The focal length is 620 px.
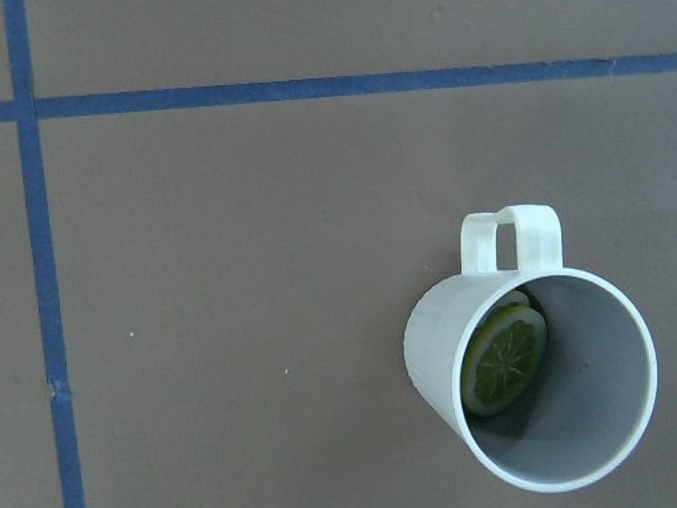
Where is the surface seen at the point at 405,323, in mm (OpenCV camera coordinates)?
(35, 36, 321)

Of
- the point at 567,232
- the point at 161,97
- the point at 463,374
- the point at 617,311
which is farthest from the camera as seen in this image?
the point at 567,232

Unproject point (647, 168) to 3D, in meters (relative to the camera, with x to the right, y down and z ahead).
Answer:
(0.169, -0.047, 0.337)

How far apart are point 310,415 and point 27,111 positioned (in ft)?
0.664

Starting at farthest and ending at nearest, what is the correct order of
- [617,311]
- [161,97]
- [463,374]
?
[161,97] > [463,374] > [617,311]

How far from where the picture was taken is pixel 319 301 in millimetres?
316

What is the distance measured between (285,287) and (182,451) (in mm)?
96

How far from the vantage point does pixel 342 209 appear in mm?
318

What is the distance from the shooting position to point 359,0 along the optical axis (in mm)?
320

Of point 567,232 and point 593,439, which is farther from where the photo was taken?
point 567,232

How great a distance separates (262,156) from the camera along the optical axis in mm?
313

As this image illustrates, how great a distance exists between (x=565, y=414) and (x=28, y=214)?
0.882ft

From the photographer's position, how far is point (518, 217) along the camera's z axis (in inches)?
9.74

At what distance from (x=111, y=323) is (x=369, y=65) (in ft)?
0.600

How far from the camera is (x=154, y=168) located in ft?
1.008

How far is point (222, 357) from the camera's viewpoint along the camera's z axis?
0.310 meters

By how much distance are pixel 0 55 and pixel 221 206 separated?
4.91 inches

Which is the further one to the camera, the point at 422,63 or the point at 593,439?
the point at 422,63

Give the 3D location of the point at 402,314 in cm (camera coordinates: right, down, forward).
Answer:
(3.3, 3.2, 32.1)

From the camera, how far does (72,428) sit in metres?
0.301

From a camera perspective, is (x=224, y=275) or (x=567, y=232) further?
(x=567, y=232)

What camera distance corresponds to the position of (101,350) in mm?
303

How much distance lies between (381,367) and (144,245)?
0.439 feet
